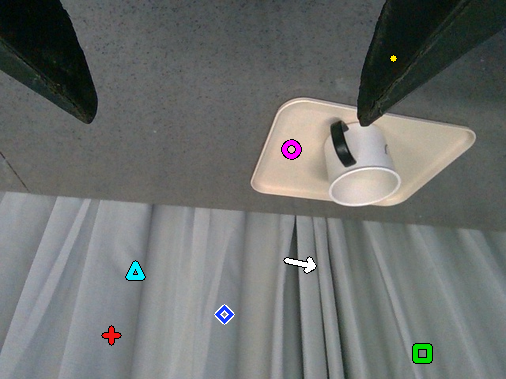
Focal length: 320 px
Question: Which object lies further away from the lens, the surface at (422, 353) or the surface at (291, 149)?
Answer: The surface at (422, 353)

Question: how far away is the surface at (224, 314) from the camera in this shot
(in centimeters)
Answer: 52.4 centimetres

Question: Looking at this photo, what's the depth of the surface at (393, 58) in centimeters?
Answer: 7.8 centimetres

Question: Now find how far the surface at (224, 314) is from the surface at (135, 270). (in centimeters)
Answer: 17.0 centimetres

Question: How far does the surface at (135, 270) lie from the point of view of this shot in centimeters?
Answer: 54.1 centimetres

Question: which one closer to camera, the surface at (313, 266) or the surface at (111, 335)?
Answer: The surface at (111, 335)

